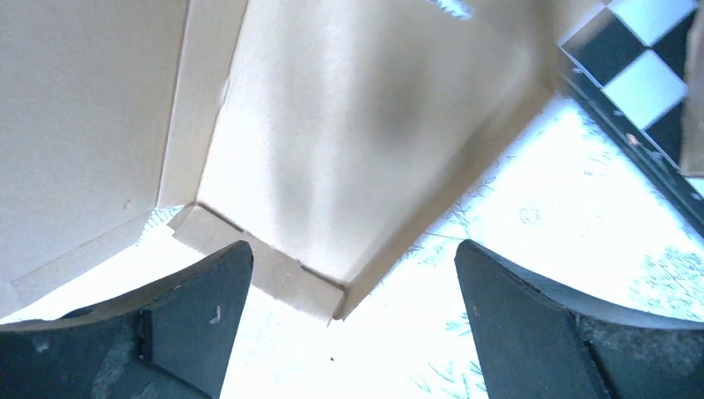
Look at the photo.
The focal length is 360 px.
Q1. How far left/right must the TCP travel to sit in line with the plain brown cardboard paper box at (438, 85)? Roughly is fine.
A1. Maybe 6 cm right.

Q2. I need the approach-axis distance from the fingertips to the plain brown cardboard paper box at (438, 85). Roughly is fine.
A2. Still 14 cm.

